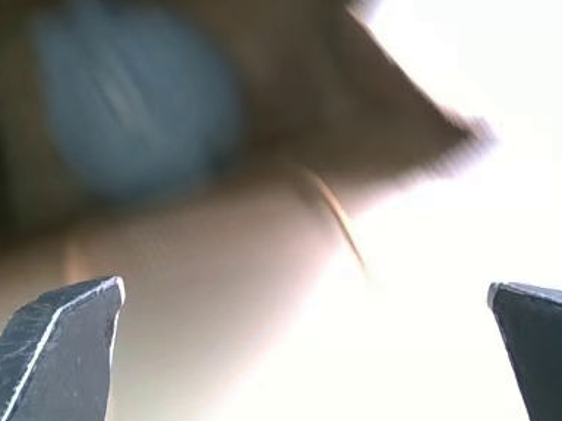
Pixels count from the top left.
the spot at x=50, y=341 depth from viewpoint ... 7 centimetres.
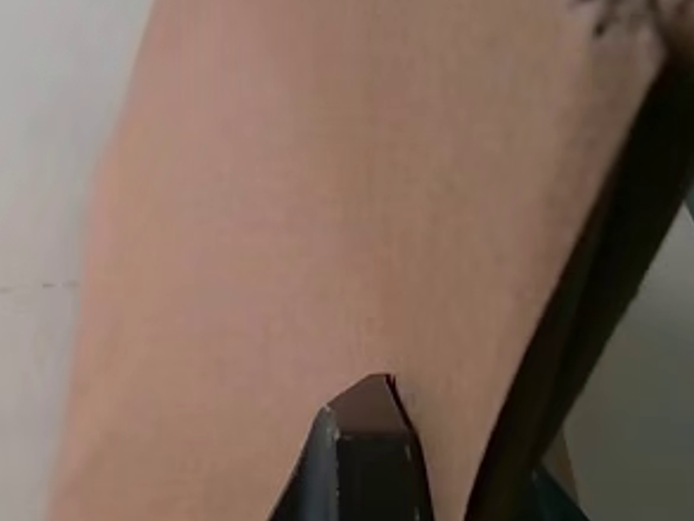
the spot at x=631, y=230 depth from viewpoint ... 6 centimetres.
